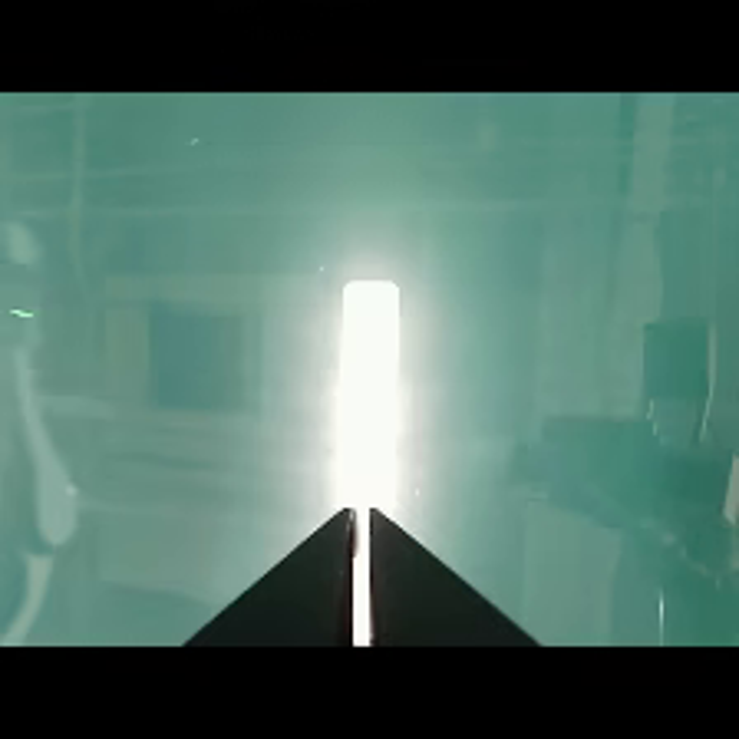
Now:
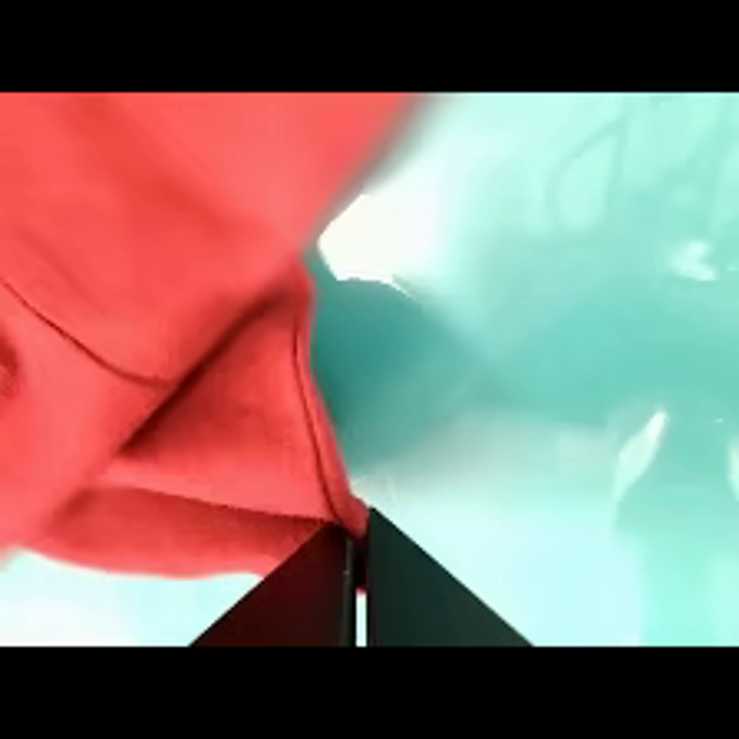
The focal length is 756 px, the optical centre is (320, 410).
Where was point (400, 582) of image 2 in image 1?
on the gripper
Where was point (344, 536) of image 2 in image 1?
on the gripper
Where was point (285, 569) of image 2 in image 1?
on the gripper
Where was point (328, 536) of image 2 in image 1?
on the gripper
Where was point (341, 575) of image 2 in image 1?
on the gripper
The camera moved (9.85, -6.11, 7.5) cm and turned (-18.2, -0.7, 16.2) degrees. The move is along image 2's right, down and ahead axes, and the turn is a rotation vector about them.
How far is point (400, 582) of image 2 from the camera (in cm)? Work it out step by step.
Same point in image 1: it moves with the camera, so can't triangulate
Depth by eye ~ 12.4 cm
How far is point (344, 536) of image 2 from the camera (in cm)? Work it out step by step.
Same point in image 1: it moves with the camera, so can't triangulate
Depth by eye ~ 14.7 cm
